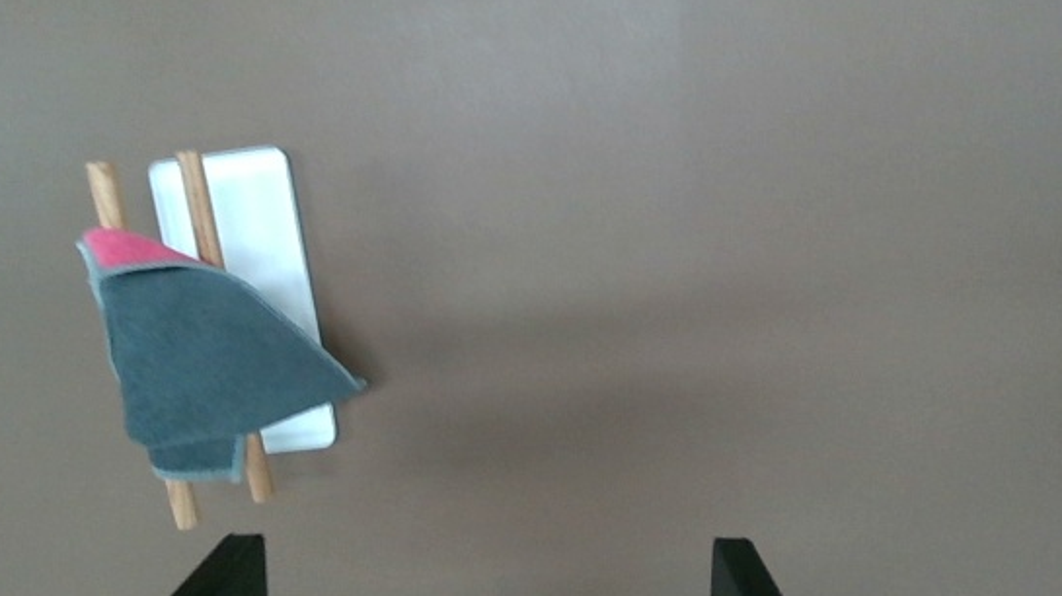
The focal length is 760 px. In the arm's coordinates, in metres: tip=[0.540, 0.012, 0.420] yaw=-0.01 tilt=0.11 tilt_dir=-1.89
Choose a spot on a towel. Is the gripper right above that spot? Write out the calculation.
Towel: pixel (213, 365)
Going straight down, the gripper lands at: (547, 238)
Offset right in the image ≈ -0.211 m
Offset up in the image ≈ -0.059 m
Image right, in the arm's axes = (cos(yaw), sin(yaw)) = (cos(-0.01), sin(-0.01)) = (1.000, -0.010)
Image up, in the arm's axes = (-sin(yaw), cos(yaw)) = (0.010, 1.000)
Move = offset right × image right + offset up × image up = -0.211 × (1.000, -0.010) + (-0.059) × (0.010, 1.000) = (-0.212, -0.057) m
Goal = tip + move = (0.540, 0.012) + (-0.212, -0.057) = (0.328, -0.045) m
Length of the move = √((-0.212)² + (-0.057)²) = 0.220 m
Lined up (within 0.02 m)? 0.220 ≥ 0.02, so no
